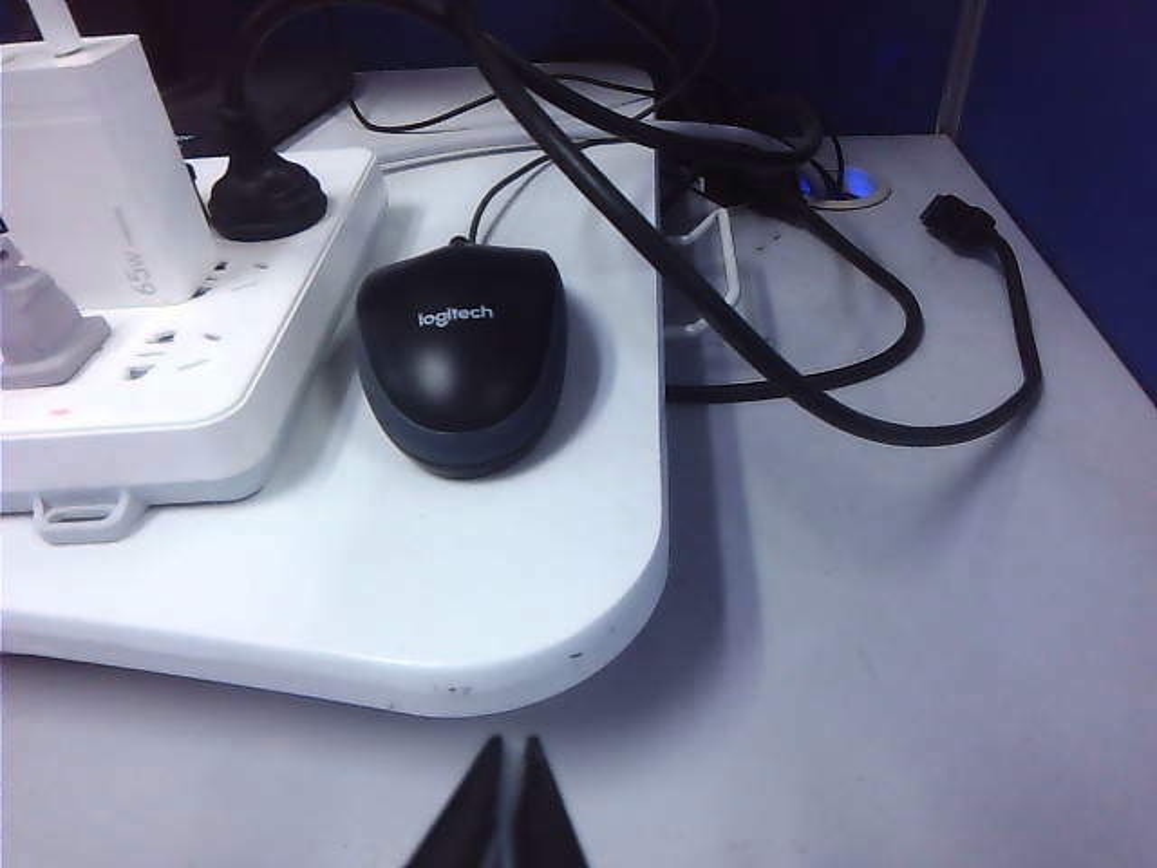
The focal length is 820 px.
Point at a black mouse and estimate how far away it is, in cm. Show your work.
Pixel: (460, 353)
Endpoints: (361, 366), (567, 351)
Span in the image = √((567 − 361)² + (366 − 351)²) = 207 px
True span ≈ 5.6 cm
Depth = focal length × true span / span in the image = 820 × 5.6 / 207 = 22.2 cm
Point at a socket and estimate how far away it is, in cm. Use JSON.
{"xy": [272, 391], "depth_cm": 21.6}
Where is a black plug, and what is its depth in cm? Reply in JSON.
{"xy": [268, 194], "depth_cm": 26.9}
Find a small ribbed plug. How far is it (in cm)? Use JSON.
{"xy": [40, 326], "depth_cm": 20.8}
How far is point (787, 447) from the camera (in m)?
0.314
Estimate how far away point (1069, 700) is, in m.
0.227
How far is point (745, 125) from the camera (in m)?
0.486
